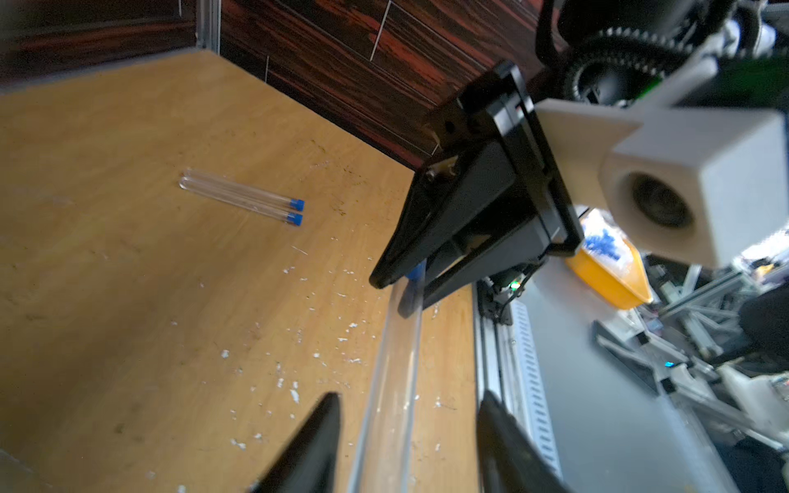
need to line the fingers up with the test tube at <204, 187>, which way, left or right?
Left

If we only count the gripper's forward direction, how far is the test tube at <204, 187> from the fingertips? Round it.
About 33 cm

